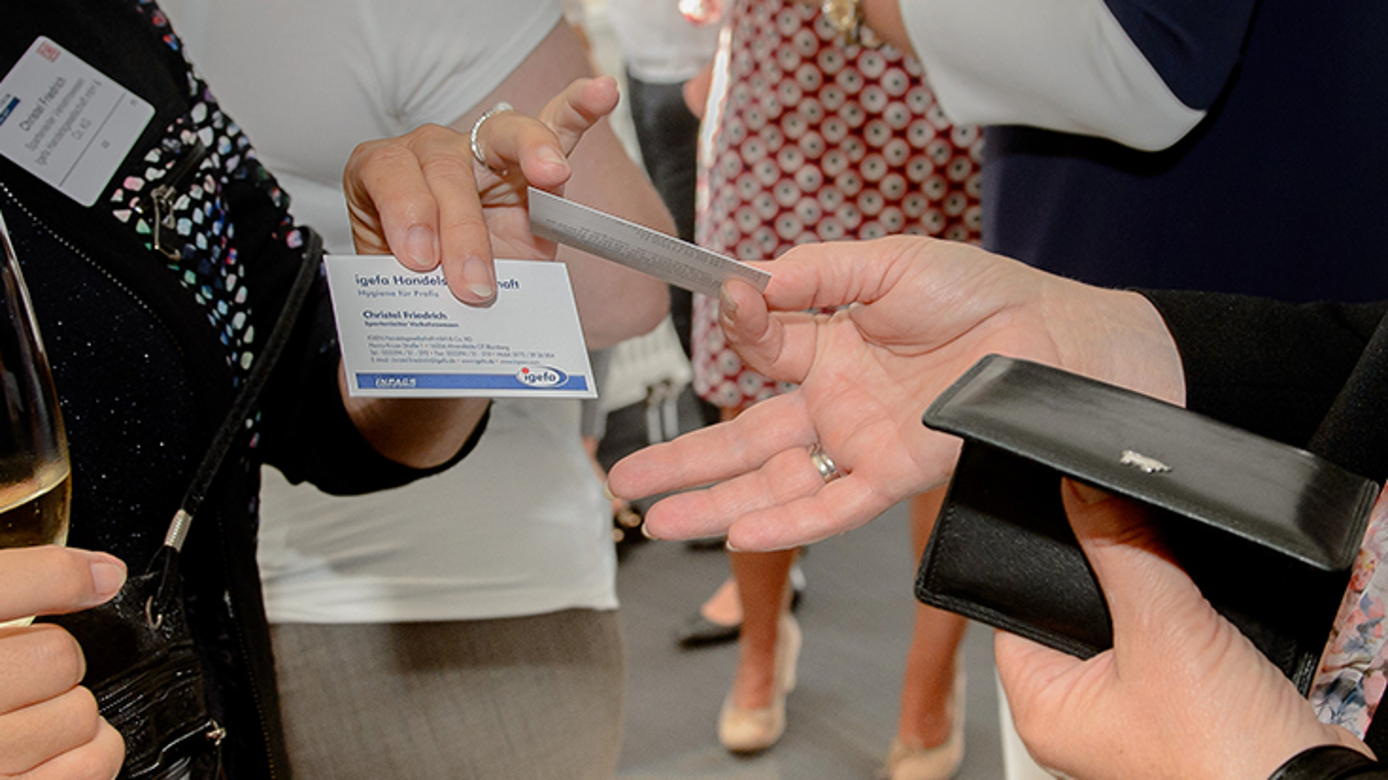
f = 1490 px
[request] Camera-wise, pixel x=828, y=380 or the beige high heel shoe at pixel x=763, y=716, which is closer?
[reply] Pixel x=828, y=380.
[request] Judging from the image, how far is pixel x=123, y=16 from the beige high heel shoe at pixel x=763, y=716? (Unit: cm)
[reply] About 108.2 centimeters.
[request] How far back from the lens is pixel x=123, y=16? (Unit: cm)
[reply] About 67.9 centimeters.
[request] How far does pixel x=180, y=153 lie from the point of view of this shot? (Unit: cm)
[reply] About 69.6 centimeters.
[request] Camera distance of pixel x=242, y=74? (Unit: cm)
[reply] About 76.7 centimeters.
